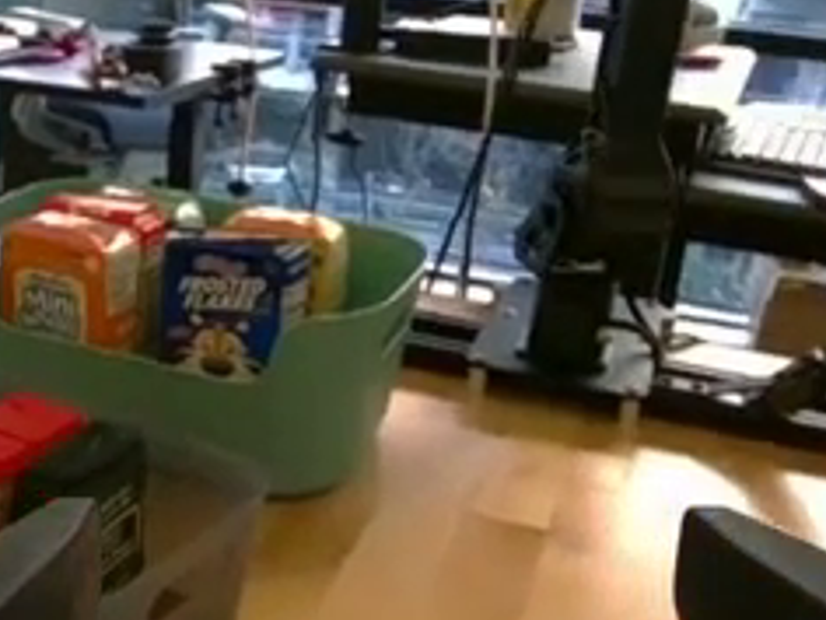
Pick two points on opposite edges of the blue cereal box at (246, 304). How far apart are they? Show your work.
Actual size ~ 8.7 cm
Edge pixels: (162, 304), (306, 304)
Size in the image = 306 - 162 = 144 px
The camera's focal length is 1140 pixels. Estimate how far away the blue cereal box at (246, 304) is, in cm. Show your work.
Distance = focal length * actual size / size in the image = 1140 * 8.7 / 144 = 68.9 cm
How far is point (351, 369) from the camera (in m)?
0.622
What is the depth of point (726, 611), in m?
0.095
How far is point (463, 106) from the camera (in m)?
1.244
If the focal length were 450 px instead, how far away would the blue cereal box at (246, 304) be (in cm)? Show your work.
Distance = focal length * actual size / size in the image = 450 * 8.7 / 144 = 27.2 cm
